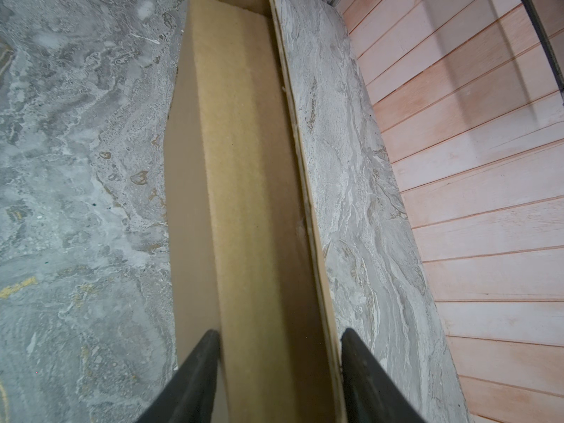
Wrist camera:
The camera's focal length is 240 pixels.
| deeper of point (475, 234) and point (20, 223) | point (475, 234) |
| spatial distance point (280, 109) to point (349, 379) | 11.5 centimeters |
| farther from camera (point (255, 211) vs point (349, 379)) | point (255, 211) |
| point (519, 178) camera range | 39.3 centimeters |
| camera depth of point (403, 294) | 43.8 centimeters |
| point (280, 109) depth value | 12.4 centimeters |
| range point (403, 294) to point (20, 223) | 51.1 centimeters |
